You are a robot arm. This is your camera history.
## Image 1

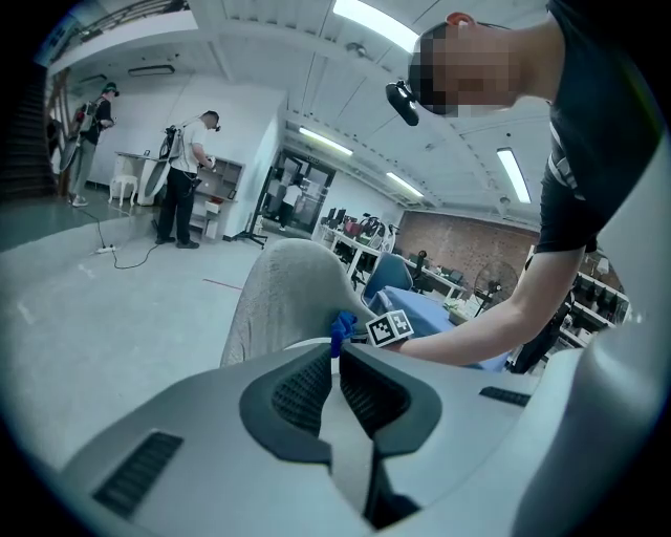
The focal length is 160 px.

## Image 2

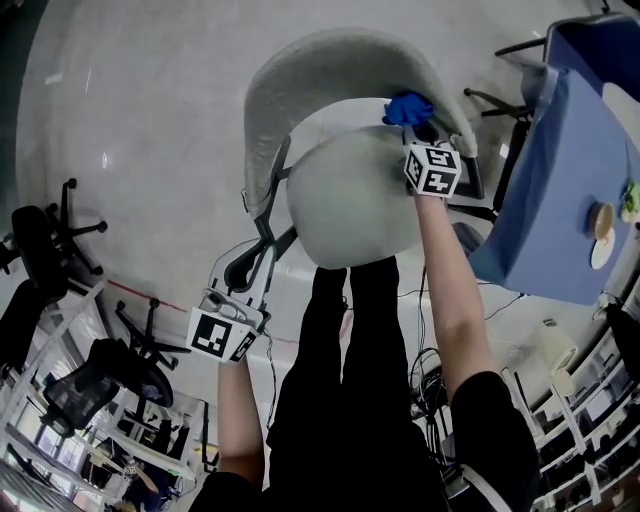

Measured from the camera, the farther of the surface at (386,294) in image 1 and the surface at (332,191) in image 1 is the surface at (332,191) in image 1.
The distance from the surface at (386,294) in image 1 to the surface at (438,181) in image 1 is 4.15 m.
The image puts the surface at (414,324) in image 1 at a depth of 0.62 m.
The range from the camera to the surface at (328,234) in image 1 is 4.22 m.
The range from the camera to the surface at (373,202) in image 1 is 4.88 m.
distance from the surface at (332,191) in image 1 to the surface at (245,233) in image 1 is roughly 2.83 m
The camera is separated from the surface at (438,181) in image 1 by 3.34 m.
